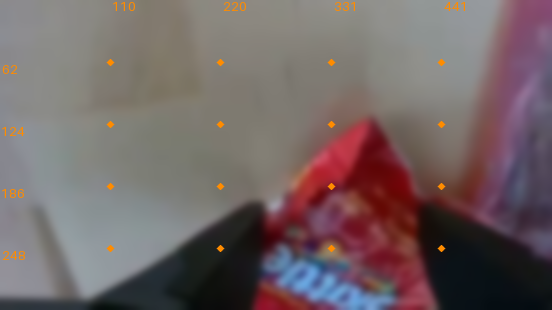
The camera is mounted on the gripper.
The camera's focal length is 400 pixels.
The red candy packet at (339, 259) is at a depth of 10.7 cm.
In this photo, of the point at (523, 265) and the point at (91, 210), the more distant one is the point at (91, 210).
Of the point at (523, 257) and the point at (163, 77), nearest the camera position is the point at (523, 257).
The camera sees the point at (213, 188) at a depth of 11.0 cm.
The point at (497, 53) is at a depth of 10.9 cm.
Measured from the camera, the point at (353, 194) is 10.0 cm away.
